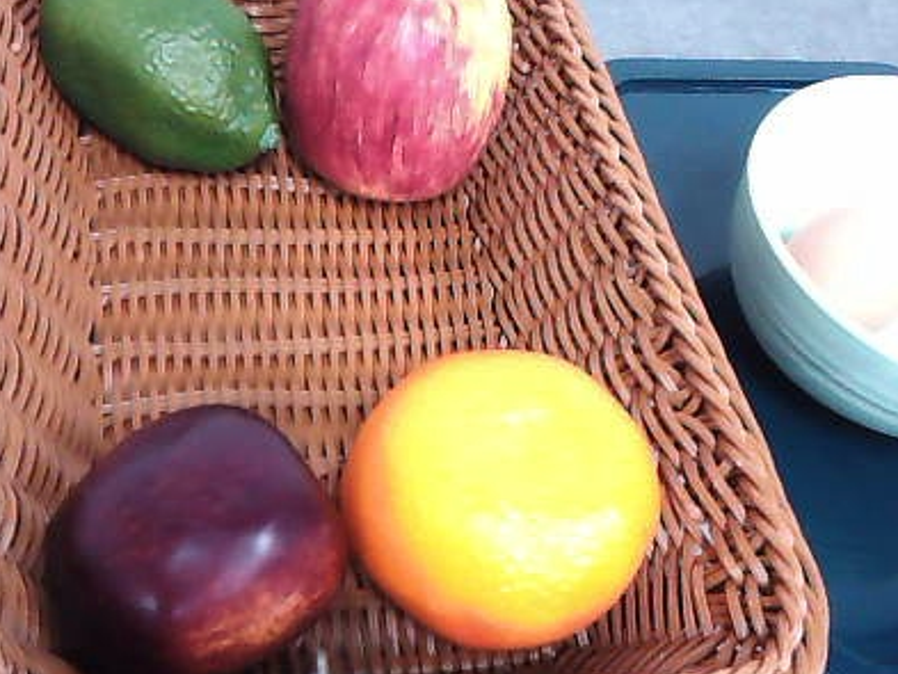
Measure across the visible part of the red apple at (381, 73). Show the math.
Actual span ≈ 6.7 cm
Endpoints: (288, 54), (501, 99)
Span in pixels = √((501 - 288)² + (99 - 54)²) = 218 px
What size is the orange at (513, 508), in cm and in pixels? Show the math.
Actual span ≈ 7.2 cm
Endpoints: (394, 389), (609, 604)
Span in pixels = √((609 - 394)² + (604 - 389)²) = 304 px
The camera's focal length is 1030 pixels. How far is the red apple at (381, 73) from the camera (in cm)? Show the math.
Depth = focal length × actual span / span in pixels = 1030 × 6.7 / 218 = 31.7 cm
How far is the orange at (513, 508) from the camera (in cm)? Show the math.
Depth = focal length × actual span / span in pixels = 1030 × 7.2 / 304 = 24.4 cm
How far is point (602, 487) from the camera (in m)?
0.237
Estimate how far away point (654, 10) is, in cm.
46.3
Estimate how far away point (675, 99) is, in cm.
42.7
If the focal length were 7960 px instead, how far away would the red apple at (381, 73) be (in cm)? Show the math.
Depth = focal length × actual span / span in pixels = 7960 × 6.7 / 218 = 244.6 cm
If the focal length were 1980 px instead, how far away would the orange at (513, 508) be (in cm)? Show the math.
Depth = focal length × actual span / span in pixels = 1980 × 7.2 / 304 = 46.9 cm
